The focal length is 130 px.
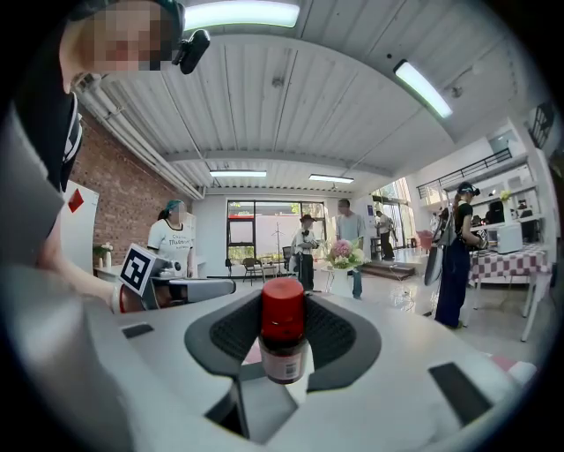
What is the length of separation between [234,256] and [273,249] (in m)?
1.34

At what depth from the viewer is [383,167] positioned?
9.921ft

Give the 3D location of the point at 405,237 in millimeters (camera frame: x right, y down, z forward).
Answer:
(5849, 706, 4935)

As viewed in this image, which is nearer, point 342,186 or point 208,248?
point 208,248

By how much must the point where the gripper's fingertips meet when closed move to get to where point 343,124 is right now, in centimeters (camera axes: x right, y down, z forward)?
(104.2, -171.5, 173.2)

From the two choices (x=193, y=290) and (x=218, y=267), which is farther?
(x=218, y=267)

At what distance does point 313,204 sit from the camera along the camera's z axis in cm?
496.2

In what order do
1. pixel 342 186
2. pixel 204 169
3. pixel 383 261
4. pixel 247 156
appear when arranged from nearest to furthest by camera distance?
pixel 247 156 → pixel 204 169 → pixel 383 261 → pixel 342 186

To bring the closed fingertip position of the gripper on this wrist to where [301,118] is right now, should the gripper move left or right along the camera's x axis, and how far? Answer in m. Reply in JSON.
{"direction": "right", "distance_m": 0.318}

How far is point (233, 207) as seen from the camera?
174.40 inches

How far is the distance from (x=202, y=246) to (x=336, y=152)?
15.307 feet

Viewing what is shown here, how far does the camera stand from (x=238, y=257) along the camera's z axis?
14.143 ft

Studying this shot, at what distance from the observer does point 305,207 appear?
488.8cm

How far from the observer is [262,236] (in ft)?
14.76

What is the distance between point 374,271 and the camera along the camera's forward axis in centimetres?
342.8

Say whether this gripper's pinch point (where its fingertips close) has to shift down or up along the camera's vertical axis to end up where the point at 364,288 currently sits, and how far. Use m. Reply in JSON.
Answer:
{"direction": "down", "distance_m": 1.409}

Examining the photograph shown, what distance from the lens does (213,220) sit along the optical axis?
13.603ft

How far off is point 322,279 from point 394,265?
219.9cm

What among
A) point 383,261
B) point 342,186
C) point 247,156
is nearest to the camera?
point 247,156

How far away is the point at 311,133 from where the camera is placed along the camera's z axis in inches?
82.88

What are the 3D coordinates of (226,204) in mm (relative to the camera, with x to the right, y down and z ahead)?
(-1883, -635, 4317)

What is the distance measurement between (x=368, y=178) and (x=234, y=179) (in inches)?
166.57

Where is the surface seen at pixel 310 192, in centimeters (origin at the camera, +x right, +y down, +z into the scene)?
(104.8, -114.2, 476.9)

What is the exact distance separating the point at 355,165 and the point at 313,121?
1.73 metres

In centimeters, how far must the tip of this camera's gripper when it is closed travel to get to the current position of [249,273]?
423.4

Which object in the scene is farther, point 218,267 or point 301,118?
point 218,267

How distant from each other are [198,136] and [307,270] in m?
3.13
